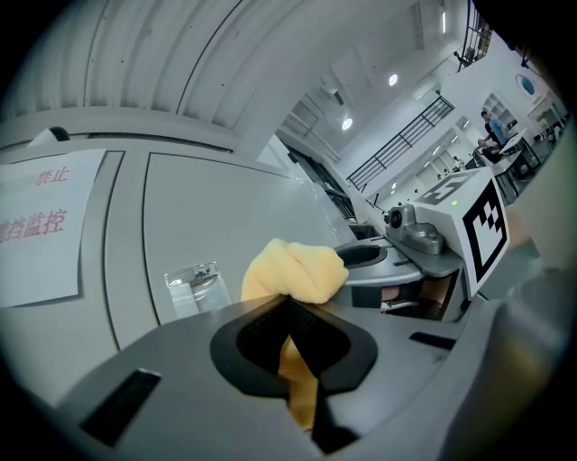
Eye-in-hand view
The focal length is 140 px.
Relative to the camera, the spot at (323, 122) sits at a depth of 3.973 metres.
From the viewpoint of this photo, the spot at (389, 271) is 0.080 metres away.
Looking through the camera, the spot at (186, 286) is about 0.082 metres away.
From the camera's viewpoint, the farther of the spot at (193, 140) and the spot at (245, 166) is the spot at (193, 140).
